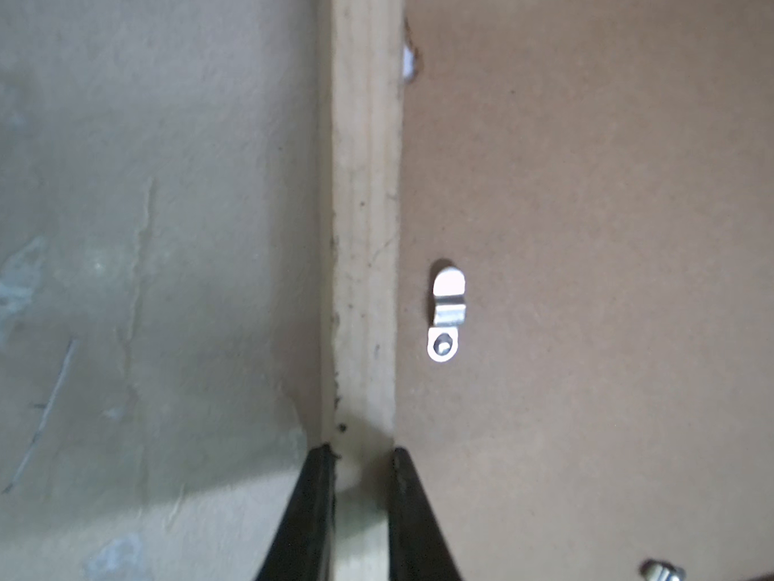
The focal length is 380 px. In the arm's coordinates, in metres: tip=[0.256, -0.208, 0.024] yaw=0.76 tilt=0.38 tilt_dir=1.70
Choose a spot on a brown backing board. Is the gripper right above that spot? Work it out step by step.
Brown backing board: pixel (665, 155)
Going straight down, the gripper lands at: (345, 438)
Error right in the picture: about 0.092 m
Error up in the picture: about 0.074 m
Picture right, in the arm's axes = (cos(yaw), sin(yaw)) = (cos(0.76), sin(0.76)) = (0.725, 0.689)
Picture up, in the arm's axes = (-sin(yaw), cos(yaw)) = (-0.689, 0.725)
Move = error right * picture right + error up * picture up = 0.092 * (0.725, 0.689) + 0.074 * (-0.689, 0.725) = (0.016, 0.117) m
Target = tip + move = (0.256, -0.208) + (0.016, 0.117) = (0.272, -0.091) m
Length of the move = sqrt(0.016^2 + 0.117^2) = 0.118 m
Lined up (within 0.02 m)? 0.118 >= 0.02, so no
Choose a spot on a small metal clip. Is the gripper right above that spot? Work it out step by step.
Small metal clip: pixel (449, 285)
Going straight down, the gripper lands at: (345, 438)
Error right in the picture: about 0.027 m
Error up in the picture: about 0.042 m
Picture right, in the arm's axes = (cos(yaw), sin(yaw)) = (cos(0.76), sin(0.76)) = (0.725, 0.689)
Picture up, in the arm's axes = (-sin(yaw), cos(yaw)) = (-0.689, 0.725)
Move = error right * picture right + error up * picture up = 0.027 * (0.725, 0.689) + 0.042 * (-0.689, 0.725) = (-0.009, 0.049) m
Target = tip + move = (0.256, -0.208) + (-0.009, 0.049) = (0.247, -0.159) m
Length of the move = sqrt((-0.009)^2 + 0.049^2) = 0.050 m
Lined up (within 0.02 m)? 0.050 >= 0.02, so no
